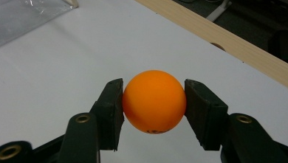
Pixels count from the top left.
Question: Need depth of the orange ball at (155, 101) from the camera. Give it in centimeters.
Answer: About 8.1 cm

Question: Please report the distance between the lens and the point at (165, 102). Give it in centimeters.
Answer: About 8.2 cm

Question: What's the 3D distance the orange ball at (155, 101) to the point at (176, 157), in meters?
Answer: About 0.156 m

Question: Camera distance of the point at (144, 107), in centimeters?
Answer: About 8.2 cm

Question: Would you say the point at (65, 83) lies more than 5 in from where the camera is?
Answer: Yes

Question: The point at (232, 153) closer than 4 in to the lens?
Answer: Yes

